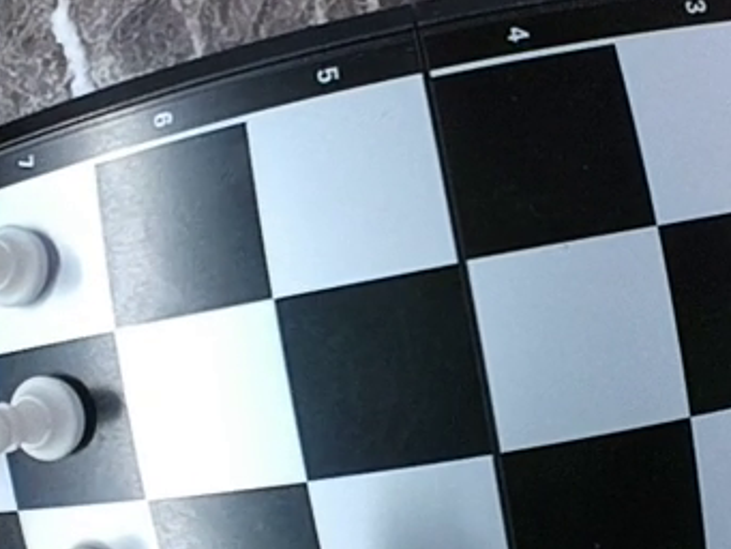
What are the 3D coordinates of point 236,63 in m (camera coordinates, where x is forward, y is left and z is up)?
(0.128, 0.023, 0.038)

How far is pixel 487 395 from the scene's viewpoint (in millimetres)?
116

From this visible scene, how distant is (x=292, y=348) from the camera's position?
0.123 meters

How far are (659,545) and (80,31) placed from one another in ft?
0.516

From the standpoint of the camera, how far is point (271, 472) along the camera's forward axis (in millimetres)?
122

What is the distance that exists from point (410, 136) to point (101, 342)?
0.067m

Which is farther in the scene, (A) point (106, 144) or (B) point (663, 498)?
(A) point (106, 144)

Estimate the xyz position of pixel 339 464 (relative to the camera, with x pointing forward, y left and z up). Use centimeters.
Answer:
(12.0, 0.4, -3.2)

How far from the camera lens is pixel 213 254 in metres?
0.126

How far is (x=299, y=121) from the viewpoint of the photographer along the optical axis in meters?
0.125

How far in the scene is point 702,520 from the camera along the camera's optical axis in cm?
10.7

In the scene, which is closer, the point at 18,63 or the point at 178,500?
the point at 178,500

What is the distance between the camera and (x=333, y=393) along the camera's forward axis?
121 millimetres

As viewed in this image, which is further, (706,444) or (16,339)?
(16,339)

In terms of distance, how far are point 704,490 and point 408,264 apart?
6.2 centimetres

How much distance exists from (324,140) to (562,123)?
0.040 metres

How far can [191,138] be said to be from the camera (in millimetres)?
129

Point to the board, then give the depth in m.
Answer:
(564, 327), 0.114 m
